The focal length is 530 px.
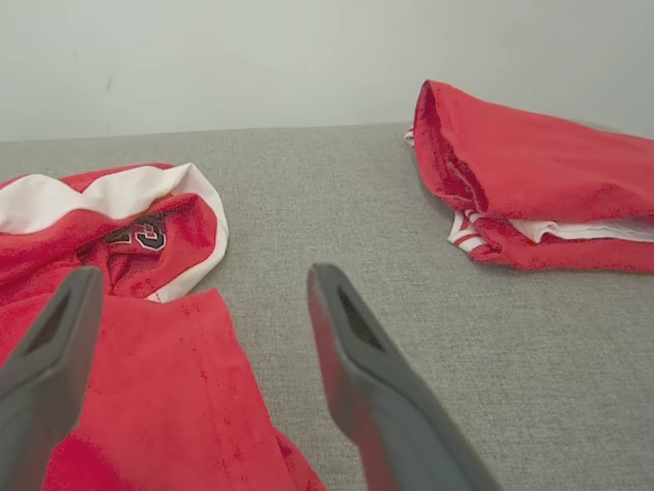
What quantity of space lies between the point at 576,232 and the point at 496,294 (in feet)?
0.198

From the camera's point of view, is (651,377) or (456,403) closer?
(456,403)

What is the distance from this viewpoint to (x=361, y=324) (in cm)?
9.7

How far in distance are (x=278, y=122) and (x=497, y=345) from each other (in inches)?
16.76

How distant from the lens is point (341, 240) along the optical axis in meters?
0.315

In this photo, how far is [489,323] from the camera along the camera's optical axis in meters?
0.269

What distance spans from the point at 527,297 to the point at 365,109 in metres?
0.386

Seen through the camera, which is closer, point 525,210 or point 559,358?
point 559,358

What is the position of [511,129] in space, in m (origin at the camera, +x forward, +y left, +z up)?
(0.372, -0.116, 0.074)

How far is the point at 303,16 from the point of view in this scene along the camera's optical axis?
563mm

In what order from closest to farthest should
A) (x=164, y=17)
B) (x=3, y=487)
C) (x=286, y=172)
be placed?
1. (x=3, y=487)
2. (x=286, y=172)
3. (x=164, y=17)

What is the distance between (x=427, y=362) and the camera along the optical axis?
0.810 ft

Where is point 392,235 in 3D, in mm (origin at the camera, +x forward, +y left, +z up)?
(322, -36, 6)

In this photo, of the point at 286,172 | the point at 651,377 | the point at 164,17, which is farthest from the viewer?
the point at 164,17

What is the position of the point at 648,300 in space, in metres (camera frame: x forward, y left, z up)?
(0.295, -0.158, -0.028)

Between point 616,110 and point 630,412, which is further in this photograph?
point 616,110

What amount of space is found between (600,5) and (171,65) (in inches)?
17.53

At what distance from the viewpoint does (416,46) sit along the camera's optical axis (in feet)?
1.952

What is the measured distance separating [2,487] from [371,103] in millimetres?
601

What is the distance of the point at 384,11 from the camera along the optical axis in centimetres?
57.1

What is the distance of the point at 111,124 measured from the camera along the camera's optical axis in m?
0.593

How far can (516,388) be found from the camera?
0.241 metres
